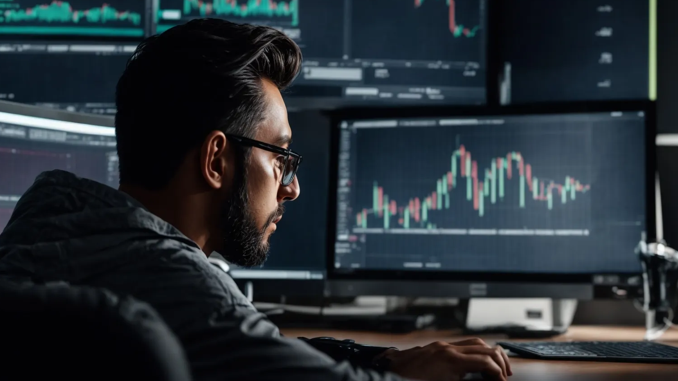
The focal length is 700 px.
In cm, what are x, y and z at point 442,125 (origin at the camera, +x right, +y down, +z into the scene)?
(26, -16, 174)

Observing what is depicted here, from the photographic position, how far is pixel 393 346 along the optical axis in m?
1.27

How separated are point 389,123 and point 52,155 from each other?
81 cm

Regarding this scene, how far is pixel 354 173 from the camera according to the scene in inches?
69.8

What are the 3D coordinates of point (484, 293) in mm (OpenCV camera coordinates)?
(346, 245, 1672)

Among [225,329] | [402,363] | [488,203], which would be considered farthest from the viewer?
[488,203]

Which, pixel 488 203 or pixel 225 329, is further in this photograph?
pixel 488 203

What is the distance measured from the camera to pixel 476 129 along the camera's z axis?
171 cm

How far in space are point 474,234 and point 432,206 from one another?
0.12 m

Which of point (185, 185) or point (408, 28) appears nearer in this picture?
point (185, 185)

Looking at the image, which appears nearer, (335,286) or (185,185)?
(185,185)

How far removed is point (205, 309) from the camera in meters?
0.72

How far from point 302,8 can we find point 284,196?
87cm

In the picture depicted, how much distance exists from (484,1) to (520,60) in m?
0.19

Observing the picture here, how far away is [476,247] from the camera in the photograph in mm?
1695

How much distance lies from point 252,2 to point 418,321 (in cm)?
99

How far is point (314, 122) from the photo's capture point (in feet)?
6.35

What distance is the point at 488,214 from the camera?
169cm

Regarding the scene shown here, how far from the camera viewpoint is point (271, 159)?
1.13m

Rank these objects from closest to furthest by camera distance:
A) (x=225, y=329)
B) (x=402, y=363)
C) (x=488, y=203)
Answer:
(x=225, y=329) < (x=402, y=363) < (x=488, y=203)

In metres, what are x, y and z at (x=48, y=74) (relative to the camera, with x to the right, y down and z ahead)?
(-0.80, -0.32, 1.94)

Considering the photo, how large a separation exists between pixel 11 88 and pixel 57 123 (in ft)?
1.29

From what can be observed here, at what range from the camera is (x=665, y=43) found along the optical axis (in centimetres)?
196
